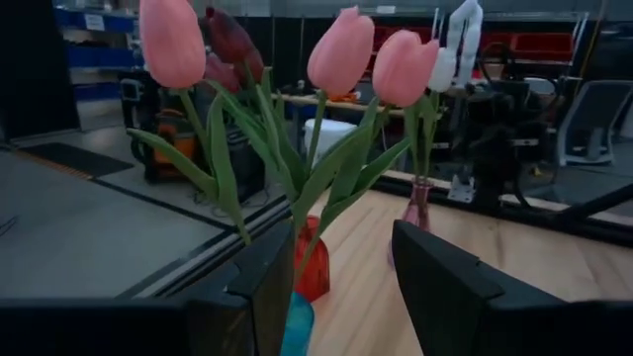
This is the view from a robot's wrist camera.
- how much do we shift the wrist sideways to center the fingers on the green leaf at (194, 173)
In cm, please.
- left 8.8 cm
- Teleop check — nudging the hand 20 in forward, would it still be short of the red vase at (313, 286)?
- no
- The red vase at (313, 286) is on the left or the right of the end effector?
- left
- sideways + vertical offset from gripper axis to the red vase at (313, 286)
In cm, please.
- left 1.8 cm, down 22.3 cm
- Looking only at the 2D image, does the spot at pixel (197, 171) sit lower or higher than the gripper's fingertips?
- higher
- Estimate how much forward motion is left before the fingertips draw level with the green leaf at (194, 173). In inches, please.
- 3.6 in
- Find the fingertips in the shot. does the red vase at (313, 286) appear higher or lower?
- lower
